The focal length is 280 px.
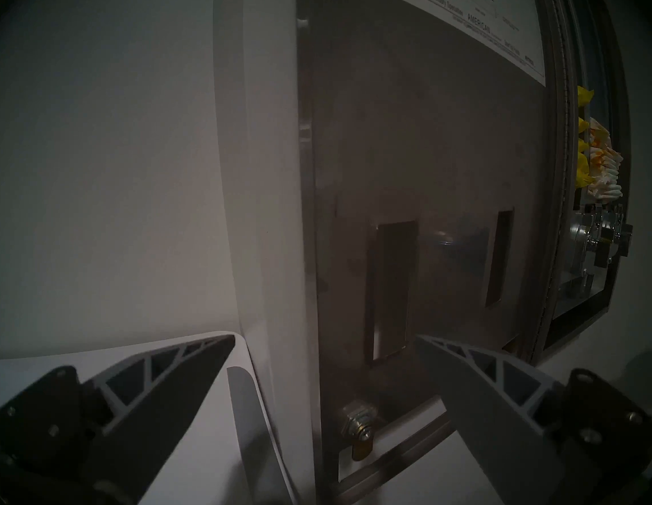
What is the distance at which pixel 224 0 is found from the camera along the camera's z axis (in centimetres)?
24.9

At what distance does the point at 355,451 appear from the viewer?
0.537 feet

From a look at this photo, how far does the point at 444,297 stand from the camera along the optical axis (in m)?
0.187

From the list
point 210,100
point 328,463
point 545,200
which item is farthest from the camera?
point 210,100

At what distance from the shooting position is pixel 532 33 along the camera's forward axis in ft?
0.654

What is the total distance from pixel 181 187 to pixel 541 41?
0.476 m

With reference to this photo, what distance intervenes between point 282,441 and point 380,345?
14.7cm

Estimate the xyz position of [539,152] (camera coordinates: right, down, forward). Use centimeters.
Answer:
(20.0, -9.5, 23.3)

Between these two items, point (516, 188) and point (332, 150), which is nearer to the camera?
point (332, 150)

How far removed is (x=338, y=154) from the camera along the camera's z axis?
123 millimetres

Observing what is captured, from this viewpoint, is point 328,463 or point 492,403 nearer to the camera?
point 492,403

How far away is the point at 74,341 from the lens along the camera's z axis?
36.8cm

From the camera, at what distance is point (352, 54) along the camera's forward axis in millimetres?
116

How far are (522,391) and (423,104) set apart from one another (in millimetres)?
139

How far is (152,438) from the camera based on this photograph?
0.063 meters

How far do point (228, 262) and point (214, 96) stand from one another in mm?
256

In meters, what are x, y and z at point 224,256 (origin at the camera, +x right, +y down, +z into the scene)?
(-0.166, 0.006, 0.449)

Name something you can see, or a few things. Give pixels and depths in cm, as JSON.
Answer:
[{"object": "dispenser door", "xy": [425, 178], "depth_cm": 15.4}, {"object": "small lock", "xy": [360, 428], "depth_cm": 16.3}]
